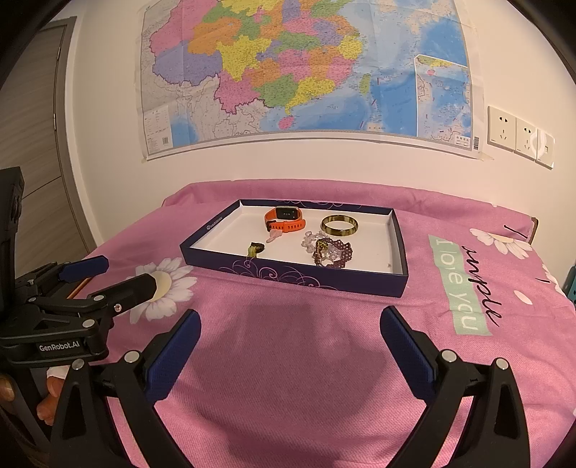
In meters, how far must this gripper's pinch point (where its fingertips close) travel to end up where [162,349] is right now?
0.079

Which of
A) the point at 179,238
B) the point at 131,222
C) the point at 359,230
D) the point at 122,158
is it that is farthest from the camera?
the point at 131,222

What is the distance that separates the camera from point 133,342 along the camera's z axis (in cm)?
18.1

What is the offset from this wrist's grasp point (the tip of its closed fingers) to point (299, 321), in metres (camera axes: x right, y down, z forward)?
(0.009, 0.035, 0.079)

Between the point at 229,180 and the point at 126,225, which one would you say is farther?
the point at 126,225

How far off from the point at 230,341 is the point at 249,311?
0.134 ft

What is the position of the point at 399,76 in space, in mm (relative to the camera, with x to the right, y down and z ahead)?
(218, -341, 295)

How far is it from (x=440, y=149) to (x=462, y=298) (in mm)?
322

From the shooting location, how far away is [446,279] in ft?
0.756

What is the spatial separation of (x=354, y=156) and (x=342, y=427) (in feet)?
1.492

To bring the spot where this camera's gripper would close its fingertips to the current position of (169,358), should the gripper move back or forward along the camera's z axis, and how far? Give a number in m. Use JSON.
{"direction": "back", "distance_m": 0.060}

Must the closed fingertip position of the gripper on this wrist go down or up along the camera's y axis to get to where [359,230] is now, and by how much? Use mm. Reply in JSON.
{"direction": "up", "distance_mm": 66}

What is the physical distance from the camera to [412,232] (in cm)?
32.9

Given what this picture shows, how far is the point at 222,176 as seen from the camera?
0.545 meters

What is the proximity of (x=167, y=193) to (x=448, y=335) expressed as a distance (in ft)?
2.581

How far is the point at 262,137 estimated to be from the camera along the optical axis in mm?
460

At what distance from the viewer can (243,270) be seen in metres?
0.269

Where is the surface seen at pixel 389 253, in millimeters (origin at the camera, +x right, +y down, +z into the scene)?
(143, 6, 292)

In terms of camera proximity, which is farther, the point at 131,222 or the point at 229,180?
the point at 131,222

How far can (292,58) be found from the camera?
335 millimetres

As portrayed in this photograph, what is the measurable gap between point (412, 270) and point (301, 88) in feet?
1.328

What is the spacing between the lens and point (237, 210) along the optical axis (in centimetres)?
43.0

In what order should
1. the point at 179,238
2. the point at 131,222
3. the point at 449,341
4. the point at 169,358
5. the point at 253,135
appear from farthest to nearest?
1. the point at 131,222
2. the point at 253,135
3. the point at 179,238
4. the point at 449,341
5. the point at 169,358

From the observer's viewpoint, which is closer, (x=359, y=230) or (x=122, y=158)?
(x=359, y=230)

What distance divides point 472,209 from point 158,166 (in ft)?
2.898

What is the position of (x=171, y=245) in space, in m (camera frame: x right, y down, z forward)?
(-0.213, -0.007, 0.358)

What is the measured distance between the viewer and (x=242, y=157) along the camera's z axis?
50.0cm
